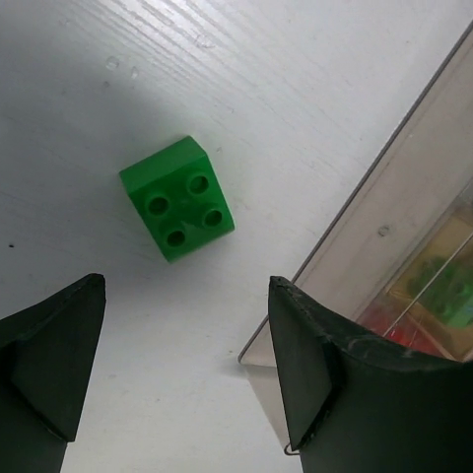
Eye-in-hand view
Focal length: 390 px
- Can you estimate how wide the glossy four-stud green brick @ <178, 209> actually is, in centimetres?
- 3.1 centimetres
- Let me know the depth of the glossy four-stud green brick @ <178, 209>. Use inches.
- 5.7 inches
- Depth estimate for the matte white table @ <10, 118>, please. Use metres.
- 0.127 metres
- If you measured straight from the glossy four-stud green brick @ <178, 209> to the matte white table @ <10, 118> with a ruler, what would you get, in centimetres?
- 6.4 centimetres
